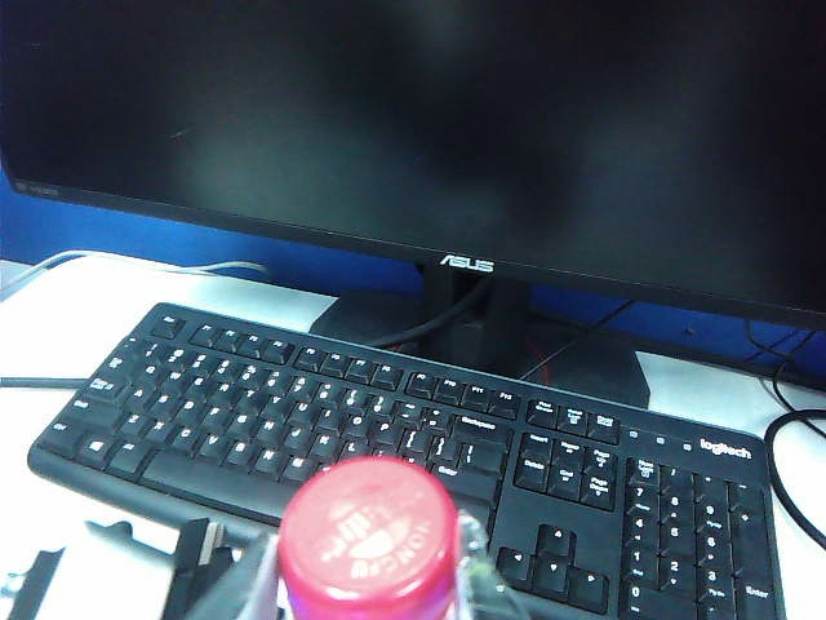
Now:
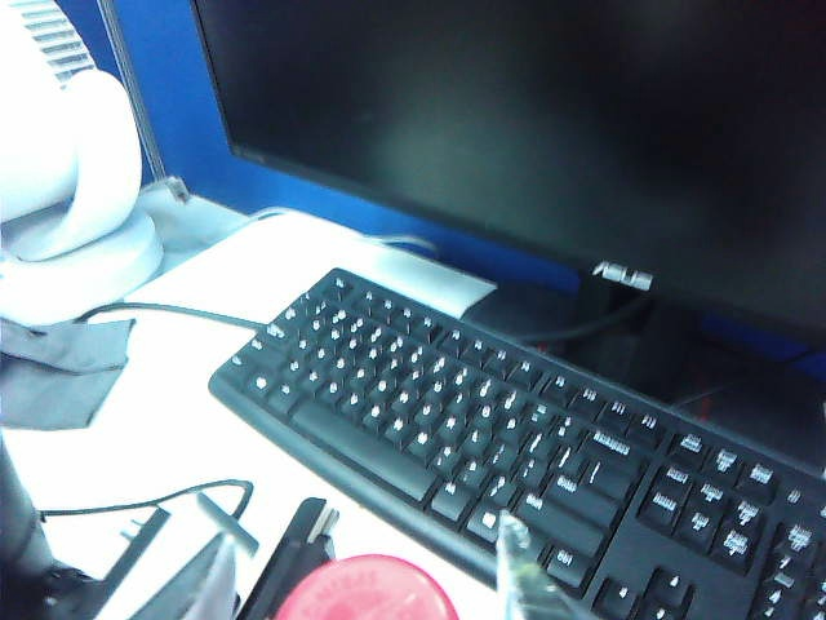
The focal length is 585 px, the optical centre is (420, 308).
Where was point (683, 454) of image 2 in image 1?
[539, 417]
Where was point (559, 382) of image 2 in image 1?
[420, 376]
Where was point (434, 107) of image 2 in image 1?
[258, 118]
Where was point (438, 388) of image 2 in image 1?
[303, 407]
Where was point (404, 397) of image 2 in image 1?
[268, 424]
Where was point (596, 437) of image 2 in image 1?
[464, 419]
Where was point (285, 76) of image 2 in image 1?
[76, 97]
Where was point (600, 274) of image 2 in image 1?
[447, 263]
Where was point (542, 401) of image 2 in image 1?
[409, 396]
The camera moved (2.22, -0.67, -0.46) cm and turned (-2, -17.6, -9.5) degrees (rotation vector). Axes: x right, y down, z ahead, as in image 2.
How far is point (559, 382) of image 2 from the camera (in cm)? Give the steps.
In image 1: (420, 376)
Lens distortion: small
Without the rotation = (420, 376) rotated by (2, 17.6, 9.5) degrees = (594, 372)
Disparity in x = 594 - 559 = 35 px
Pixels from centre = 594 - 420 = 174 px
Depth = (focal length * move right - pixels from centre * move ahead) / disparity = (585 * 2.22 - 174 * (-0.46)) / 35 = (1298.7 - (-80.04)) / 35 = 1378.74 / 35 = 39.4 cm
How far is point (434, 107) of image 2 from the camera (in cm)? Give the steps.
In image 1: (258, 118)
Lens distortion: small
Without the rotation = (258, 118) rotated by (2, 17.6, 9.5) degrees = (474, 92)
Disparity in x = 474 - 434 = 40 px
Pixels from centre = 474 - 420 = 54 px
Depth = (focal length * move right - pixels from centre * move ahead) / disparity = (585 * 2.22 - 54 * (-0.46)) / 40 = (1298.7 - (-24.84)) / 40 = 1323.54 / 40 = 33.1 cm
